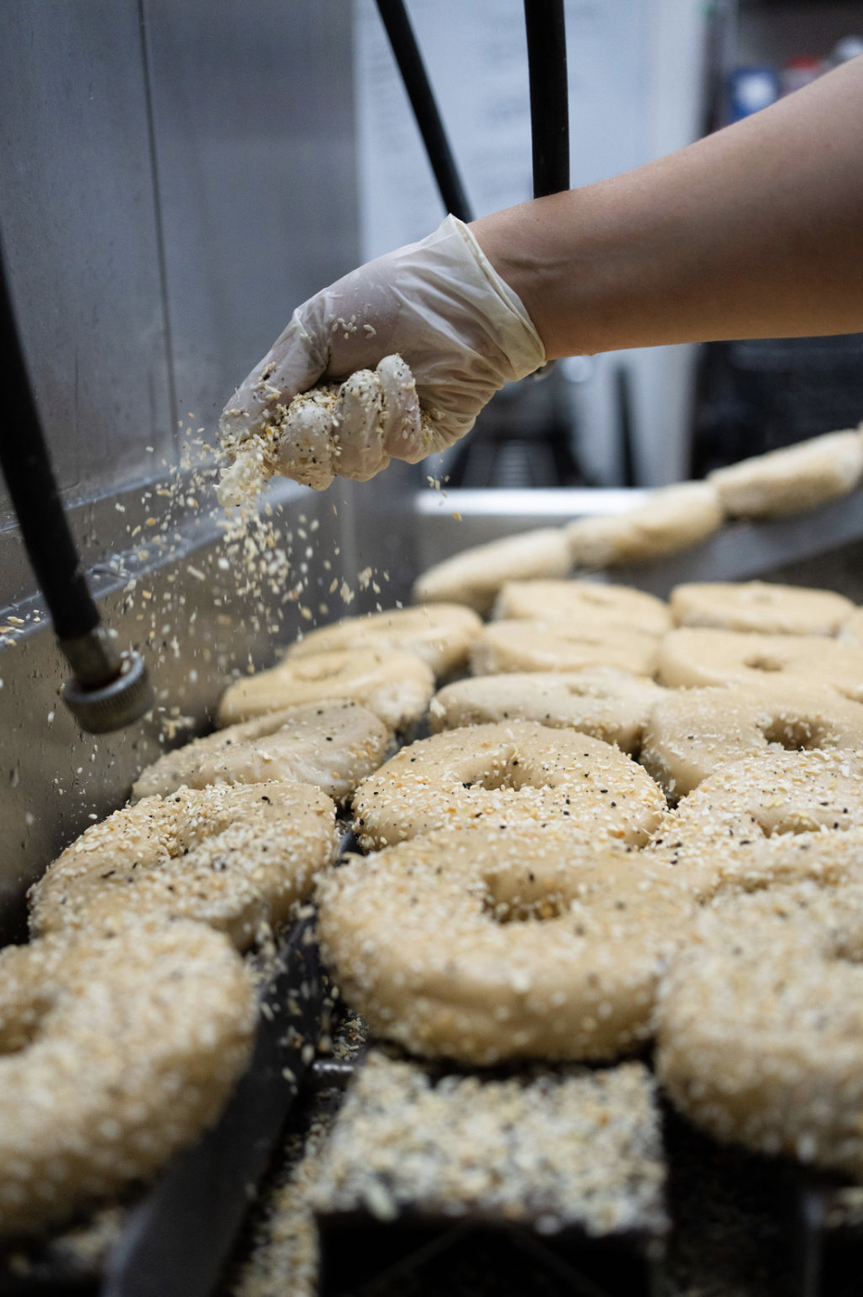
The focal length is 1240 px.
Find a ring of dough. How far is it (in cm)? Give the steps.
Location: (503, 943)
Edges: (321, 938), (671, 949)
Size in the image = √((671 - 321)² + (949 - 938)²) = 350 px
Actual size ≈ 10.1 cm
Depth = focal length · actual size / size in the image = 1240 · 10.1 / 350 = 35.8 cm
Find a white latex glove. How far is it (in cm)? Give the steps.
Location: (406, 354)
Edges: (232, 453), (506, 287)
Size in the image = √((506 - 232)² + (453 - 287)²) = 320 px
Actual size ≈ 12.7 cm
Depth = focal length · actual size / size in the image = 1240 · 12.7 / 320 = 49.2 cm
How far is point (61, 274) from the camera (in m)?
0.522
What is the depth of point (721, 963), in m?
0.343
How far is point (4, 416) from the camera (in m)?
0.336
